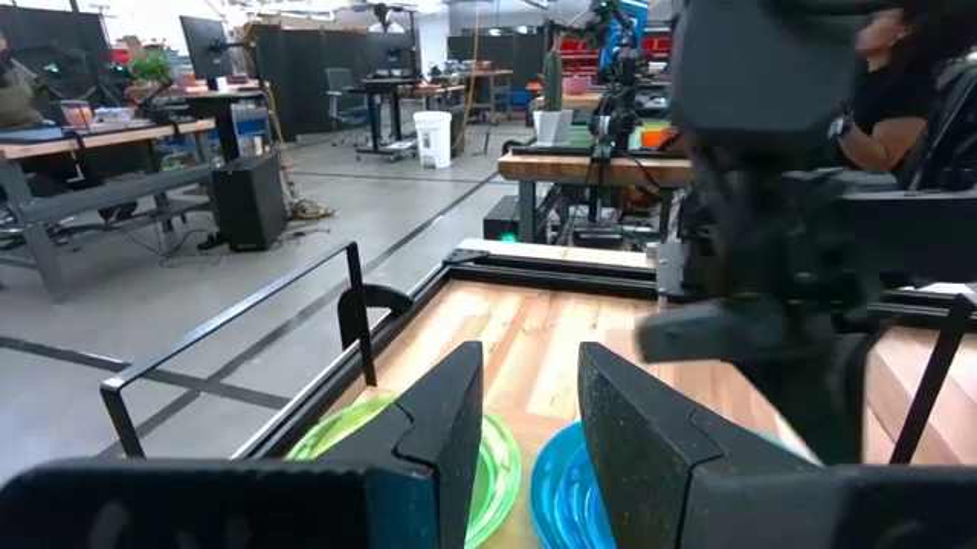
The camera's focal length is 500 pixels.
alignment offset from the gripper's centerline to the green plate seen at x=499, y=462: 1 cm to the left, then 19 cm down
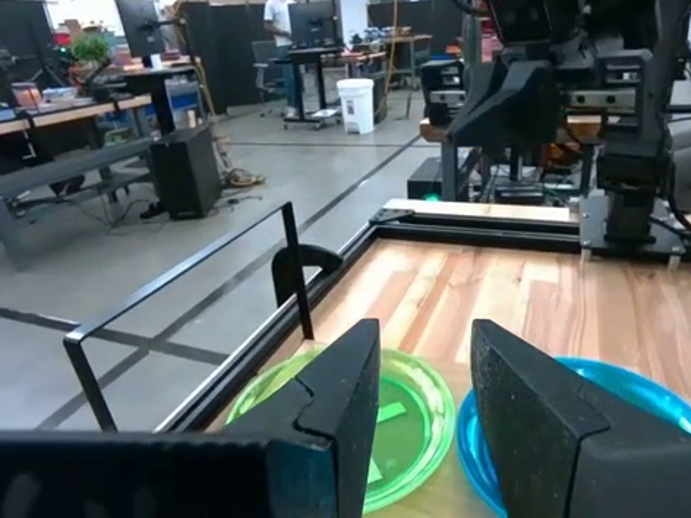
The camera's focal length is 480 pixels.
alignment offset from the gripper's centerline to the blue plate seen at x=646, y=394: 17 cm to the right, then 15 cm down
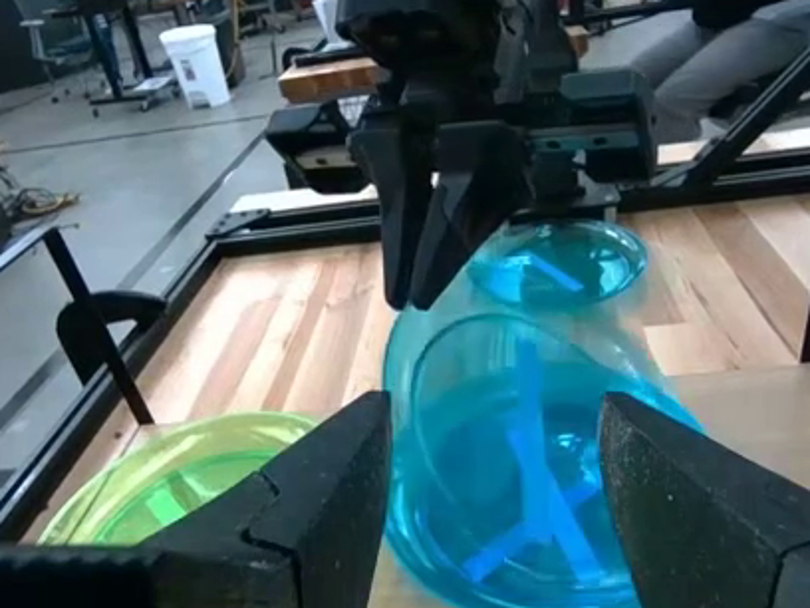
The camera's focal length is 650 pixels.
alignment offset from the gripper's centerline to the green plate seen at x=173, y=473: 16 cm to the left, then 15 cm down
